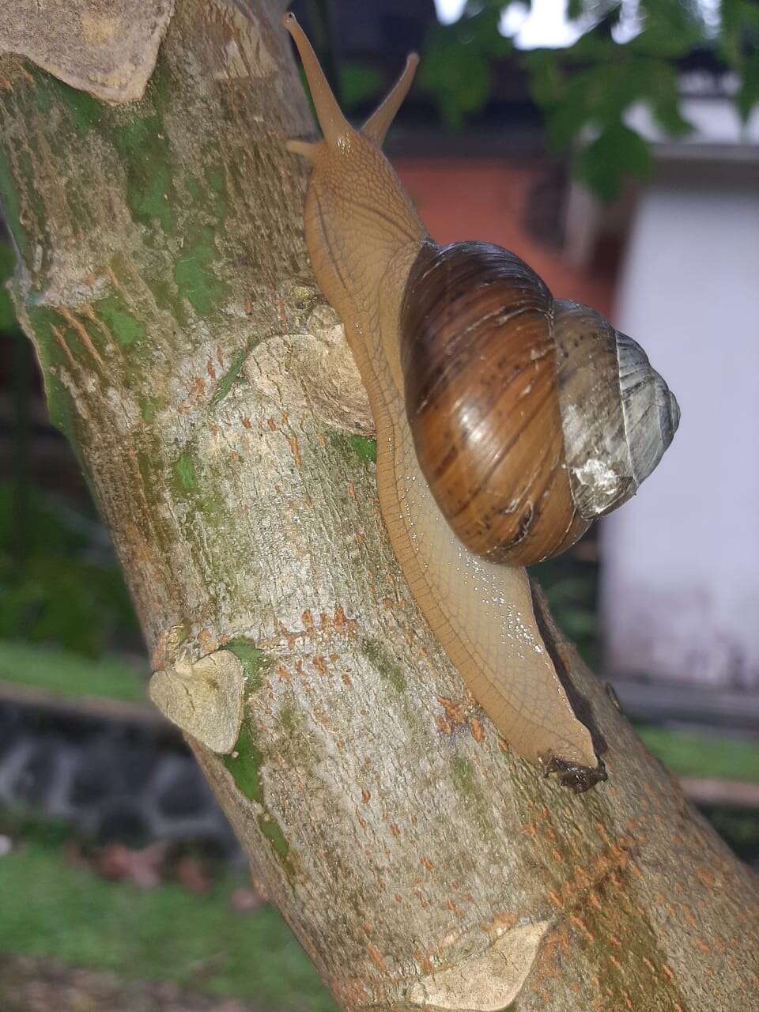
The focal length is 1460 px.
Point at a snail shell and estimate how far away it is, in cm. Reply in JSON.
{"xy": [522, 403], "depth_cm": 21.1}
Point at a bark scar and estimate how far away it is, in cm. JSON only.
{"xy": [203, 697], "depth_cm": 18.1}
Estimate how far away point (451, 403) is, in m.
0.210
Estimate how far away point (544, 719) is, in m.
0.180
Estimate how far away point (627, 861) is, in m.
0.181
